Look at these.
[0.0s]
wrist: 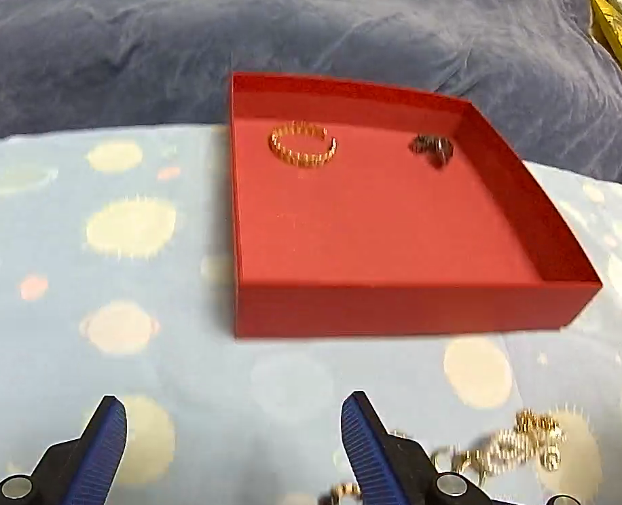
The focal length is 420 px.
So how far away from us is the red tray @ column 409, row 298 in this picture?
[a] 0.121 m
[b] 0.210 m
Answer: b
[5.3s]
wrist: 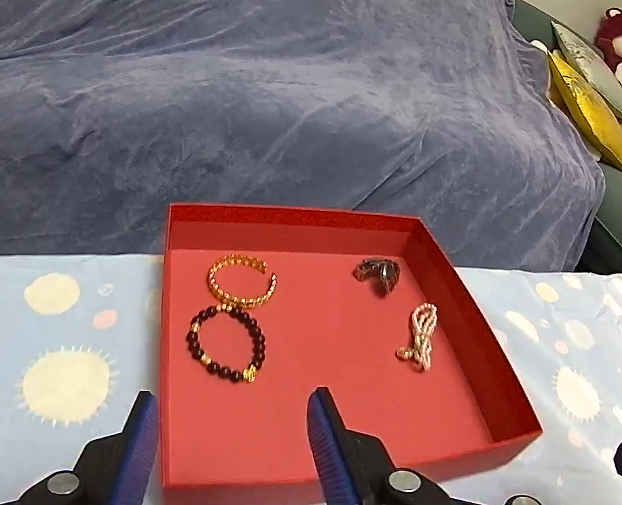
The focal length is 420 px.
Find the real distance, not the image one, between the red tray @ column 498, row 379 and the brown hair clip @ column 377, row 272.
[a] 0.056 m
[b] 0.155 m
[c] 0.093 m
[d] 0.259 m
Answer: b
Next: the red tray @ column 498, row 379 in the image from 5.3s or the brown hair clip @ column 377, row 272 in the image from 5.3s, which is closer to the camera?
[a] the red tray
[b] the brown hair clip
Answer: a
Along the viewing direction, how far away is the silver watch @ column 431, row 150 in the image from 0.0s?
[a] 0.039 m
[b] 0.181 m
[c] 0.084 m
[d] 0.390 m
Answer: d
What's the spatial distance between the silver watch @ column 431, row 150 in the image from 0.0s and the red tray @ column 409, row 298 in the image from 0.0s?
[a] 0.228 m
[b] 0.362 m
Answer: a
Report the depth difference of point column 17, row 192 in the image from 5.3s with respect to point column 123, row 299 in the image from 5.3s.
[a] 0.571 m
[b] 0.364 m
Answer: b
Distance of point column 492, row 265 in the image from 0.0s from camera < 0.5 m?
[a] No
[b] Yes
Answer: b
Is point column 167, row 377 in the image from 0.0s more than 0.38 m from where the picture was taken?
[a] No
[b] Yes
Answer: a
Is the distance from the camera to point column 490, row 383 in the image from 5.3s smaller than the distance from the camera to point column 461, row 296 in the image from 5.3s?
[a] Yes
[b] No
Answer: a
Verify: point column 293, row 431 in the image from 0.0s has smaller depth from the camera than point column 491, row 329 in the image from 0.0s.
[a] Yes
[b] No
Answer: a
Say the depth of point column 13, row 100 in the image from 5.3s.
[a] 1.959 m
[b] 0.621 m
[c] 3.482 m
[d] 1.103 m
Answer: b
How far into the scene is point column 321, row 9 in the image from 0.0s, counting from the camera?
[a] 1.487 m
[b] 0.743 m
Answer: b
